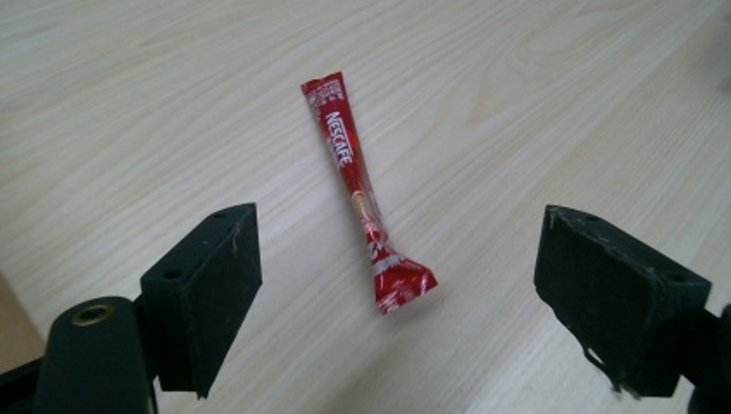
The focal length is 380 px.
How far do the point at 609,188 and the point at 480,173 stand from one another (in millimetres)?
74

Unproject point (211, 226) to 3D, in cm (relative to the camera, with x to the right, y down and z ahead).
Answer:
(-3.5, 0.4, 8.5)

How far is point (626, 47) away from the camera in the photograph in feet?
0.909

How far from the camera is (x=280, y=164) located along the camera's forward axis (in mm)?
206

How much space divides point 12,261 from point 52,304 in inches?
1.27

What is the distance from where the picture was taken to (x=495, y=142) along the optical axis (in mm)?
223

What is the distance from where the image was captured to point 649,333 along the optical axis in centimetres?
6.6

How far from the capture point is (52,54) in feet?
0.789

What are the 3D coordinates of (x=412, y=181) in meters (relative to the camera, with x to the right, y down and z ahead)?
(0.026, -0.014, 0.206)

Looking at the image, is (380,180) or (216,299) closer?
(216,299)

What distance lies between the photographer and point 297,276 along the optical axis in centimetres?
17.5

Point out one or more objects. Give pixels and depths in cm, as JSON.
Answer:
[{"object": "red nescafe sachet", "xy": [362, 192], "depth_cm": 18.7}, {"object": "table", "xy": [130, 104], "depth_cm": 22.3}]

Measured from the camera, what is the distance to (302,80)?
0.788 ft

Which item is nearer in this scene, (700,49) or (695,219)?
(695,219)

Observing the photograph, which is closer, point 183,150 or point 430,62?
point 183,150

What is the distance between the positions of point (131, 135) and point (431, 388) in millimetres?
206

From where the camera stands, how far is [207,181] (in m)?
0.199

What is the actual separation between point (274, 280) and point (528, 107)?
0.615ft
